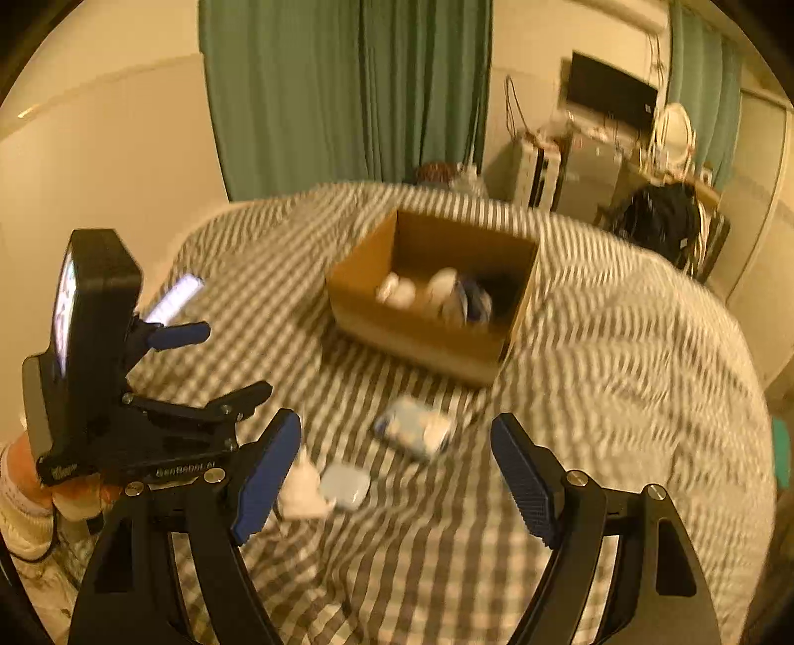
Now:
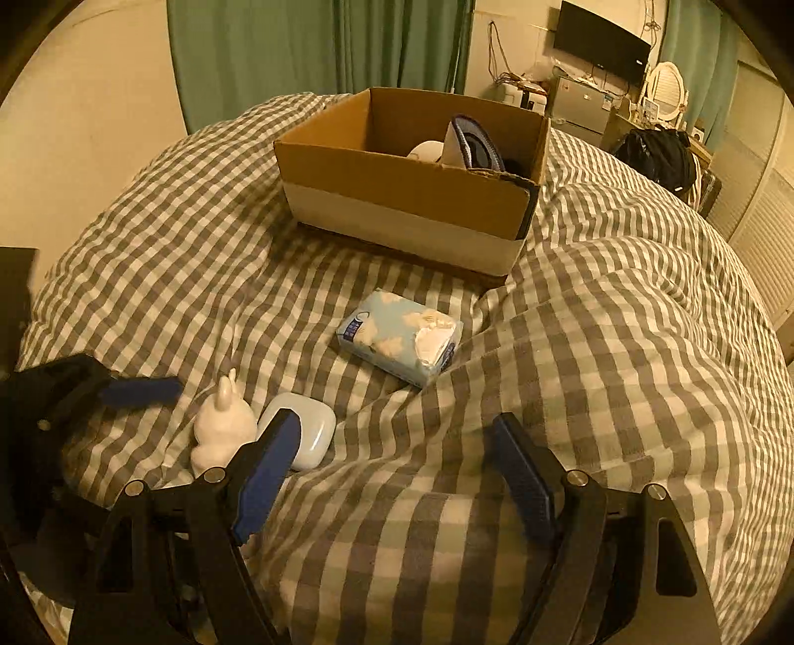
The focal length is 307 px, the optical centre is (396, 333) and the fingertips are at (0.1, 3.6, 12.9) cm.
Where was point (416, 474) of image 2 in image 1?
[419, 517]
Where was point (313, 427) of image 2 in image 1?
[355, 484]
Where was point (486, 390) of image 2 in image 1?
[462, 473]
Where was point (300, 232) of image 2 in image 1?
[343, 337]
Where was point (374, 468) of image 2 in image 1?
[398, 514]
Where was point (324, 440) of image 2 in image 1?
[363, 493]
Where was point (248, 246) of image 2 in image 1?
[306, 353]
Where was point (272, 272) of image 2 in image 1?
[323, 371]
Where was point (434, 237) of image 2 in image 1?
[441, 358]
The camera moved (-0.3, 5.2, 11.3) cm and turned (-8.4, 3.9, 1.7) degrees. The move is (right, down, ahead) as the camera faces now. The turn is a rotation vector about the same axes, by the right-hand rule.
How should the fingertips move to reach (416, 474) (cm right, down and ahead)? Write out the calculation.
Match in image 1: (419, 517)
Lens distortion: too large to triangulate
Depth by eye ~ 11.9 cm
Right of the camera ~ 0.8 cm
Down from the camera ~ 5.9 cm
Offset = (right, down, depth) - fingertips = (0.8, 5.9, 11.9) - (0.1, 3.6, 12.9) = (0.7, 2.3, -1.0) cm
If I closed now, would that point be between the fingertips? no
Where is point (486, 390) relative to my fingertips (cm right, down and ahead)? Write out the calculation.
Match in image 1: (462, 473)
Lens distortion: too large to triangulate
Depth by eye ~ 13.8 cm
Right of the camera ~ 4.2 cm
Down from the camera ~ 2.7 cm
Offset = (right, down, depth) - fingertips = (4.2, 2.7, 13.8) - (0.1, 3.6, 12.9) = (4.1, -0.9, 0.9) cm
If I closed now, would that point be between the fingertips? maybe
